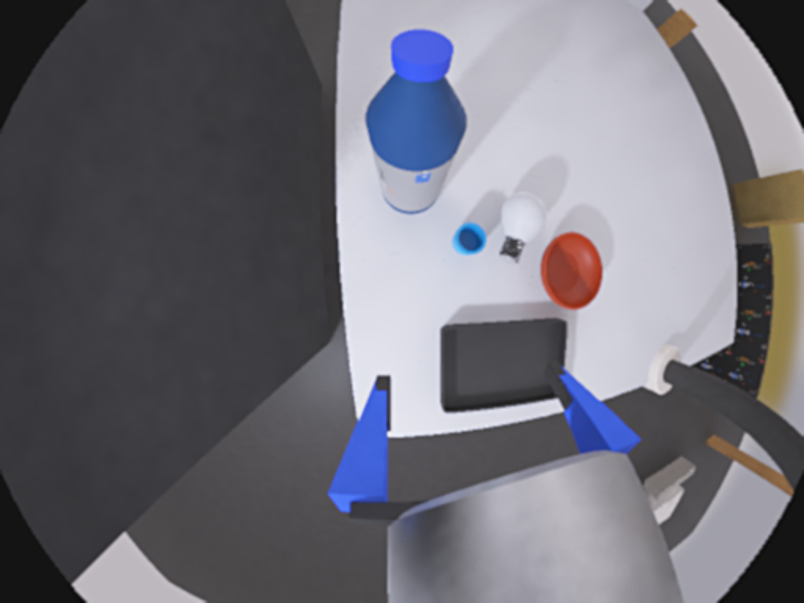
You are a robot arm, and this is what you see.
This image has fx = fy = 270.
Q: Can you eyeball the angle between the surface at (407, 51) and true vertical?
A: roughly 89°
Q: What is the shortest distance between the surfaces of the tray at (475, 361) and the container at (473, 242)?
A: roughly 8 cm
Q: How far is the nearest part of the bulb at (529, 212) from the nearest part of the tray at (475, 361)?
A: roughly 7 cm
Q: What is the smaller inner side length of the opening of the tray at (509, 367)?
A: roughly 10 cm
